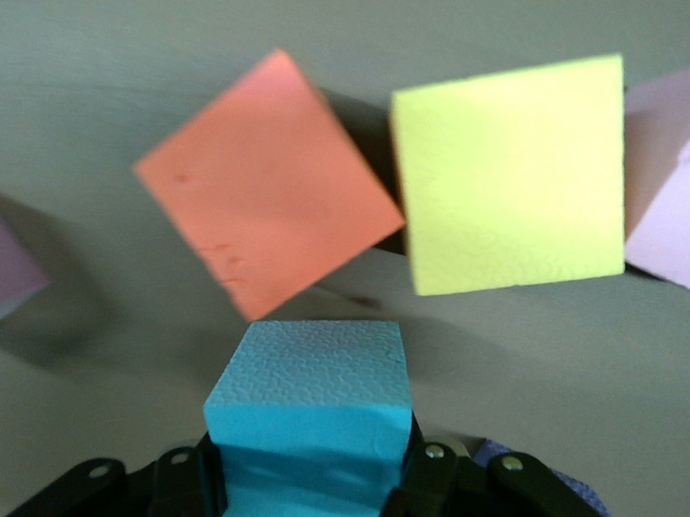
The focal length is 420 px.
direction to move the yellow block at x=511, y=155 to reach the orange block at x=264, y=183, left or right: left
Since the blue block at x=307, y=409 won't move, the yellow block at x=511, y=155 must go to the left in the image to meet it.
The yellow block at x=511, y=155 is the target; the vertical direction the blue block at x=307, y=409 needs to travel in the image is up.
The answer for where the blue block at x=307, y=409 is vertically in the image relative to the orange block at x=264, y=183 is down.
